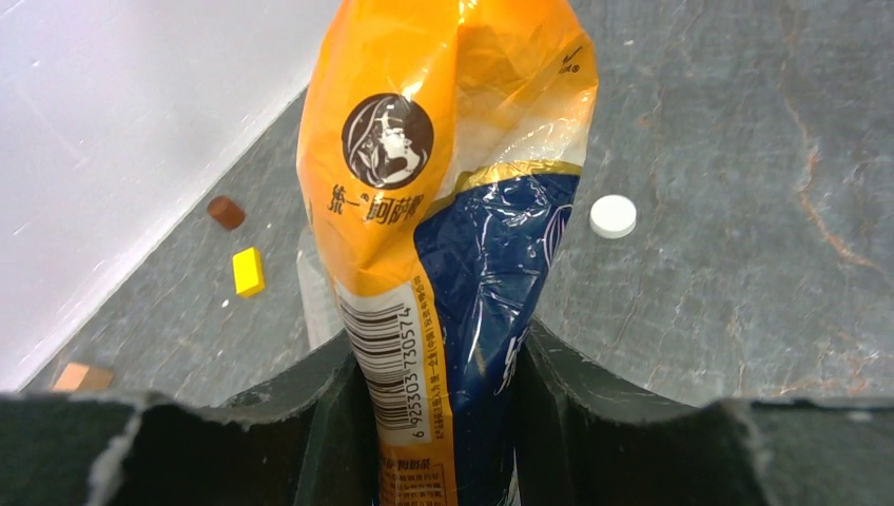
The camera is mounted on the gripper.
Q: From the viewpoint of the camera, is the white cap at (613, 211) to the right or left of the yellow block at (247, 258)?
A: Right
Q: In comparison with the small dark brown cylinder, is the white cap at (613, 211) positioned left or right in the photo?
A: Right
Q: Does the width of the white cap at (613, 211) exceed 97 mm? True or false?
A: False
